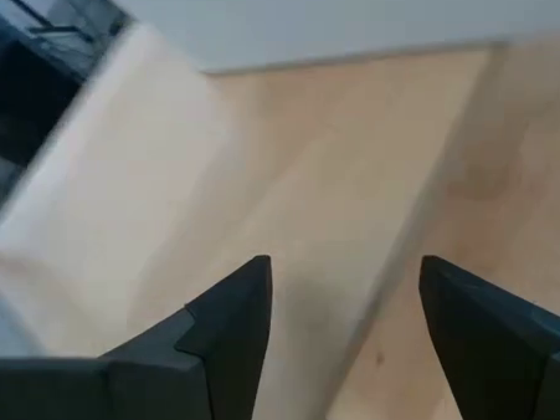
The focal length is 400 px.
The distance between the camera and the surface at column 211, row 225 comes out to 14.3cm.
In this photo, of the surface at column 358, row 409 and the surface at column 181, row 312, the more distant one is the surface at column 358, row 409.
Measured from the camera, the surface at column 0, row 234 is 21.8cm away.
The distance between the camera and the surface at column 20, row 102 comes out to 211.3cm.
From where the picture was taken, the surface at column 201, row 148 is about 16.2cm away.
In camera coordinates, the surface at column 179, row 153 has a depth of 16.7cm.
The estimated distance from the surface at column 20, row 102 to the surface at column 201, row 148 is 239.2cm.
